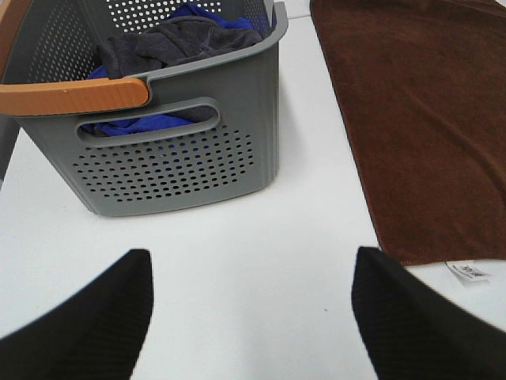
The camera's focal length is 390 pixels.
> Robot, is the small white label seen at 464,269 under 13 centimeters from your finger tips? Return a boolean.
False
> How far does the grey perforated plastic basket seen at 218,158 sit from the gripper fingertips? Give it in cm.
27.5 centimeters
